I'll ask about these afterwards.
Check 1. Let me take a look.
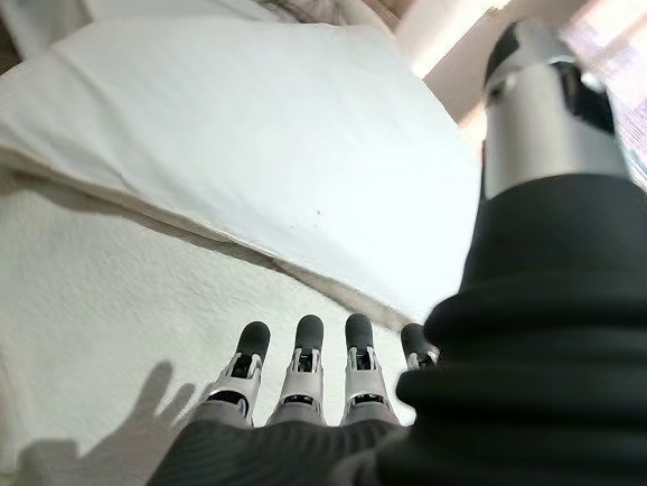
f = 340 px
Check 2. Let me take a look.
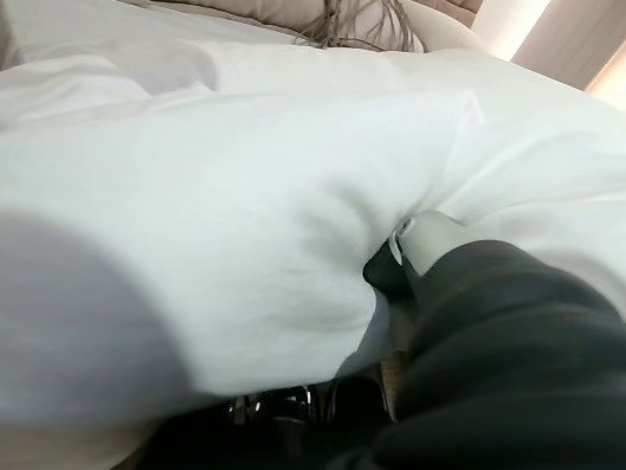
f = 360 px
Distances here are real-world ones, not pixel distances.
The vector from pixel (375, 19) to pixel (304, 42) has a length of 0.24 m.
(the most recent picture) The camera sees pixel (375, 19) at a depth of 0.93 m.
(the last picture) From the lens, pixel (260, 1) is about 0.78 m away.
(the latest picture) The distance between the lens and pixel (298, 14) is 0.84 m.
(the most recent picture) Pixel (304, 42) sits 0.83 m from the camera.
